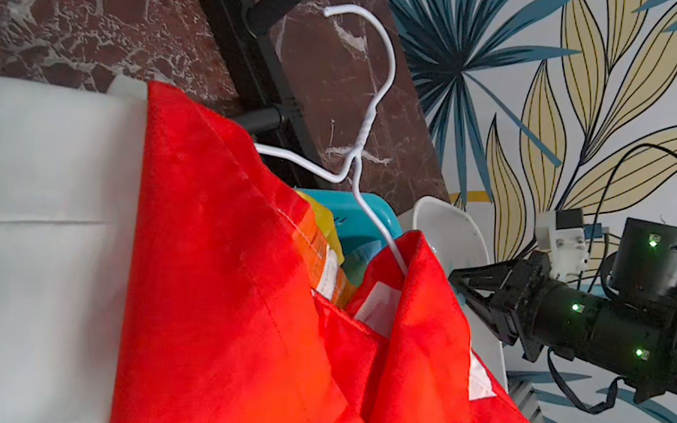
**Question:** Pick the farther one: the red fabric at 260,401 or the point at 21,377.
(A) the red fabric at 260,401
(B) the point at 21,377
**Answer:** (A) the red fabric at 260,401

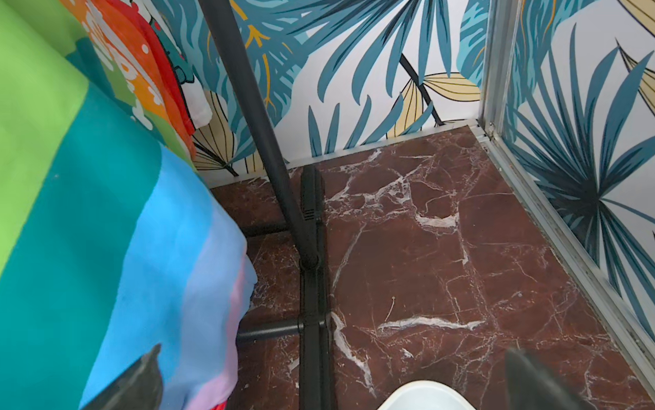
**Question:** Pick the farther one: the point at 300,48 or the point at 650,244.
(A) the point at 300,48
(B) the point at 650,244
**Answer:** (A) the point at 300,48

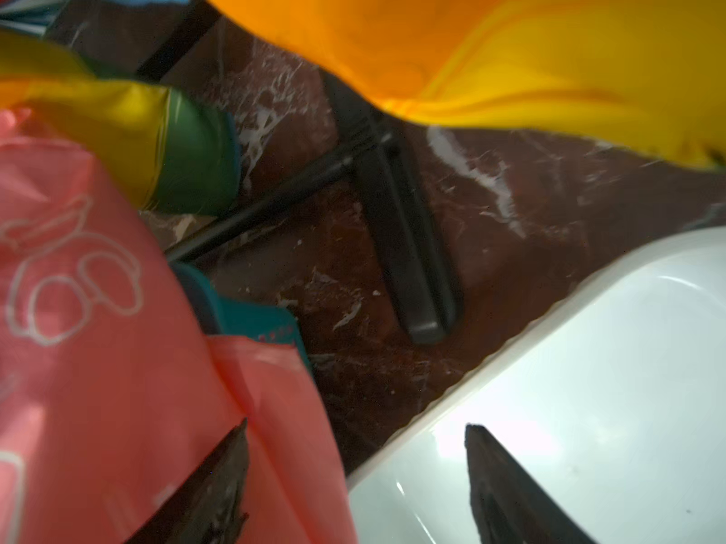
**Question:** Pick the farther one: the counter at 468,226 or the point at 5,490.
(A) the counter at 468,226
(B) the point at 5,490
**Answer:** (A) the counter at 468,226

